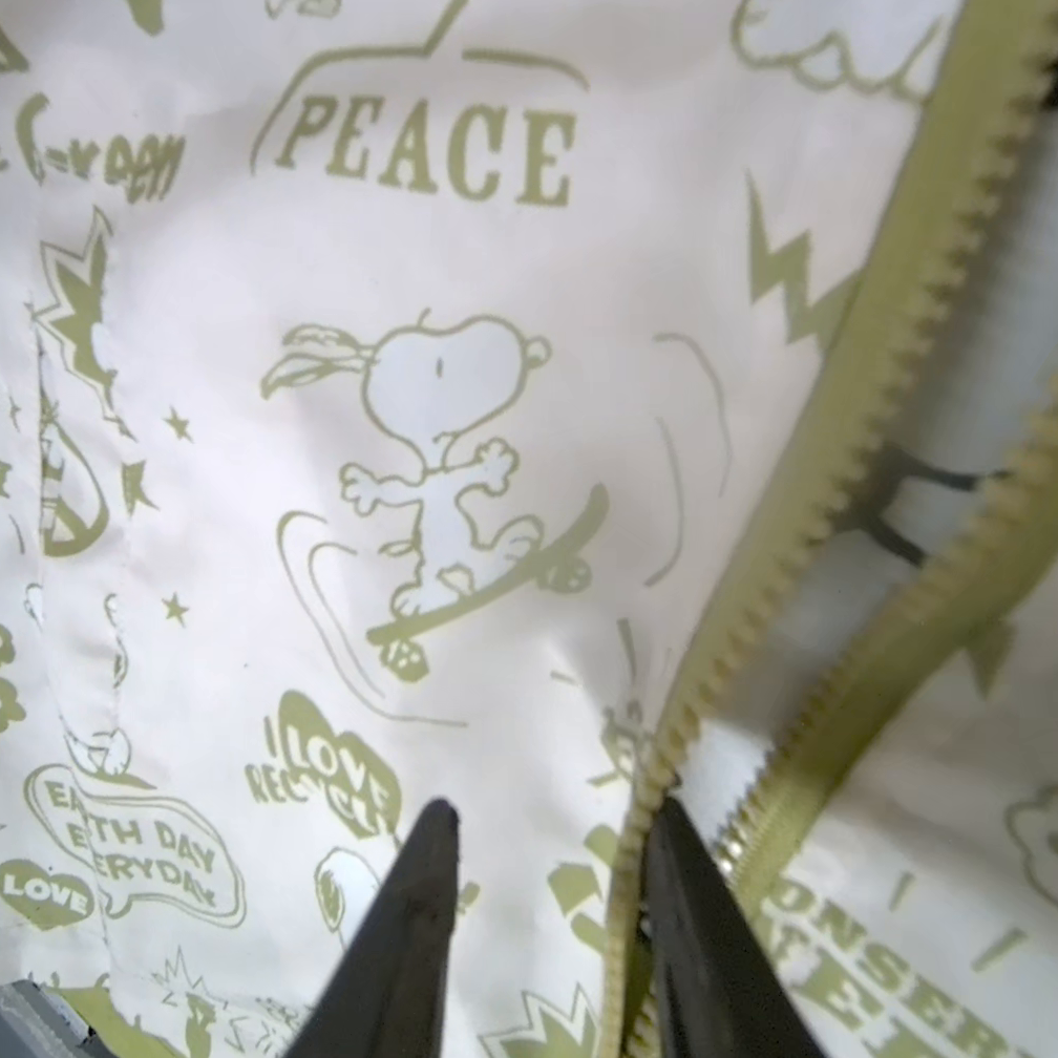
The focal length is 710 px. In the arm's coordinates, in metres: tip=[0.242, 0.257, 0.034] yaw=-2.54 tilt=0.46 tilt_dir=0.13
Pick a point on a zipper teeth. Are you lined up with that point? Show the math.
Zipper teeth: pixel (1000, 149)
Where the gripper would land: (599, 749)
Error right in the picture ≈ 0.042 m
Error up in the picture ≈ 0.081 m
Picture right, in the arm's axes = (cos(yaw), sin(yaw)) = (cos(-2.54), sin(-2.54)) = (-0.824, -0.566)
Picture up, in the arm's axes = (-sin(yaw), cos(yaw)) = (0.566, -0.824)
Move = error right × picture right + error up × picture up = 0.042 × (-0.824, -0.566) + 0.081 × (0.566, -0.824) = (0.011, -0.091) m
Goal = tip + move = (0.242, 0.257) + (0.011, -0.091) = (0.253, 0.166) m
Length of the move = √(0.011² + (-0.091)²) = 0.092 m
Lined up (within 0.02 m)? 0.092 ≥ 0.02, so no
